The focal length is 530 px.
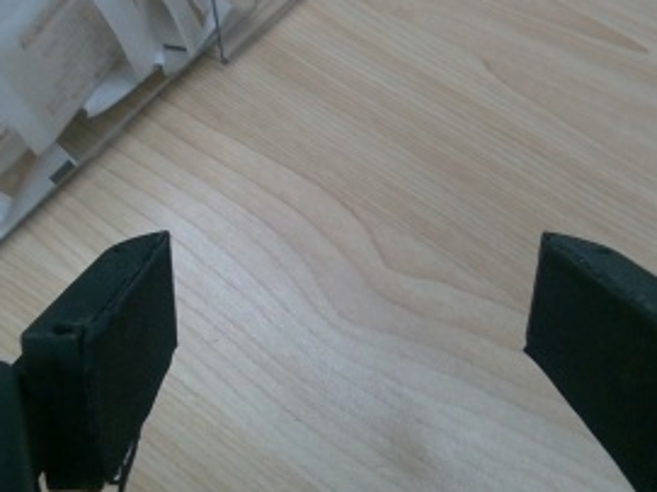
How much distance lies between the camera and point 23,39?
0.489 ft

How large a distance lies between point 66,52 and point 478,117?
15.6cm

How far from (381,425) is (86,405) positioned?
11.4 centimetres

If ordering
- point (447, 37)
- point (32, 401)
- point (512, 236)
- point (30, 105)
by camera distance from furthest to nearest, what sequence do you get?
1. point (447, 37)
2. point (512, 236)
3. point (30, 105)
4. point (32, 401)

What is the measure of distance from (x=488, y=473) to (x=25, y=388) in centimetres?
13.6

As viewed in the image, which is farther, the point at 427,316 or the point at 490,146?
the point at 490,146

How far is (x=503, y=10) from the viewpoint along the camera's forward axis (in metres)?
0.25

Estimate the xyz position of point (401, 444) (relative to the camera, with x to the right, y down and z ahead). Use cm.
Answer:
(2.2, 6.0, 16.2)

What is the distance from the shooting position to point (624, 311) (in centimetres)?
7.7

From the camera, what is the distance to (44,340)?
63mm

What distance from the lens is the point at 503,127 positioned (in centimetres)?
21.6

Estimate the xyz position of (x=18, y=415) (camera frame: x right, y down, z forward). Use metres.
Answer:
(-0.034, 0.019, 0.057)

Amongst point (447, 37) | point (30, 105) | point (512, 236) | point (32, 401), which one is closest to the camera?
point (32, 401)

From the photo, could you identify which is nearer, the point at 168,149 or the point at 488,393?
the point at 488,393

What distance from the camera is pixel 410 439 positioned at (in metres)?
0.16

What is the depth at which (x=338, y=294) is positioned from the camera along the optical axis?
18.2 cm

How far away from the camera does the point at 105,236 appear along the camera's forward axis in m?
0.19

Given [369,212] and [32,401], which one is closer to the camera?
[32,401]

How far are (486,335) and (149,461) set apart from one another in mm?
113

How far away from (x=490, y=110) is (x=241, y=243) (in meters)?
0.12

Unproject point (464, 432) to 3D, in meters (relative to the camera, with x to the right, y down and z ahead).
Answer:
(0.041, 0.057, 0.164)

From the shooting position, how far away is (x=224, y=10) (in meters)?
0.22

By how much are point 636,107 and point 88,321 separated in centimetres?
23.4
